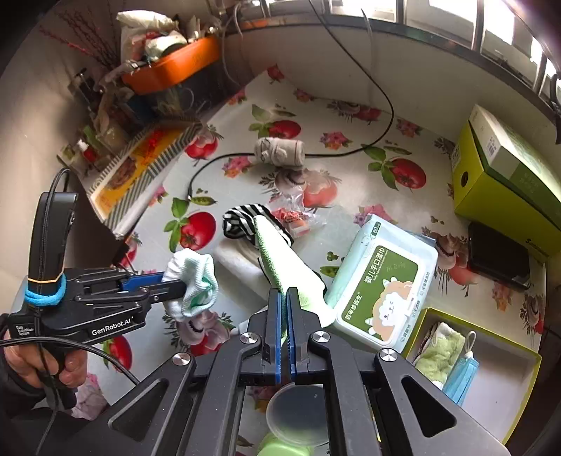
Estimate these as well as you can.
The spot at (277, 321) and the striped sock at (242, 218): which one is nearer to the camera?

The spot at (277, 321) is in front.

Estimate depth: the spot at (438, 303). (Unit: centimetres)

It's about 20.6 cm away.

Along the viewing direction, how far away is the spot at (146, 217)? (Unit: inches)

Roughly 13.7 in.

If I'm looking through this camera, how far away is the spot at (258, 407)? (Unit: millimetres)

Estimated at 193 mm.

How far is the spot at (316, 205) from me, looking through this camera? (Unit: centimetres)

The depth is 29.8 cm.

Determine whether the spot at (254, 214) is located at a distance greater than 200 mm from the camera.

Yes.

